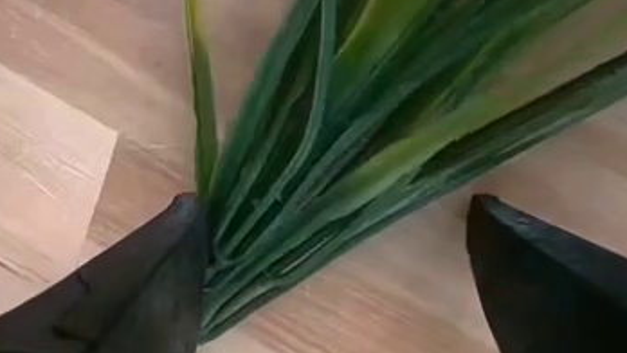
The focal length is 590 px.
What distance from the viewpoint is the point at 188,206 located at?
0.328 feet

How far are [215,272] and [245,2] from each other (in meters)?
0.053

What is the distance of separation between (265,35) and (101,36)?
3.5 cm

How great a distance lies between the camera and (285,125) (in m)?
0.107

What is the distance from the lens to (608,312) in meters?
0.069

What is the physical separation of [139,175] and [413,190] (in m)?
0.060

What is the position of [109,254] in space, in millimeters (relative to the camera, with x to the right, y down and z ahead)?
(-28, 11, 80)

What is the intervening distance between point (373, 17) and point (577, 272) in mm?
47

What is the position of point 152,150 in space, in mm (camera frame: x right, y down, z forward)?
(-34, -6, 123)

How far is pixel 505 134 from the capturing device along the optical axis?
0.097 meters

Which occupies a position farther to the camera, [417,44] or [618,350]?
[417,44]

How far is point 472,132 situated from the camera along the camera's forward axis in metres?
0.098

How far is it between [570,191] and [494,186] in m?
0.013

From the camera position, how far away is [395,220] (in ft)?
0.371

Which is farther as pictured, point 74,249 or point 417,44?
point 74,249

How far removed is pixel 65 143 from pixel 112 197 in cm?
1.6

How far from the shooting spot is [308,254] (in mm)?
115

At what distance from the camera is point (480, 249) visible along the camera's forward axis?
0.102 meters

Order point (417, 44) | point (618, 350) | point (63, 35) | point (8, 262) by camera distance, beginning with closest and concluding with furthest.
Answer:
point (618, 350) < point (417, 44) < point (63, 35) < point (8, 262)

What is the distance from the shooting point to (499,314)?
96 millimetres

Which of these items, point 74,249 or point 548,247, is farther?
point 74,249

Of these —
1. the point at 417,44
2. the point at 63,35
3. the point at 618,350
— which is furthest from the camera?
the point at 63,35

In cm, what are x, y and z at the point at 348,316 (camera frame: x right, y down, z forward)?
(0.7, 2.9, 12.8)
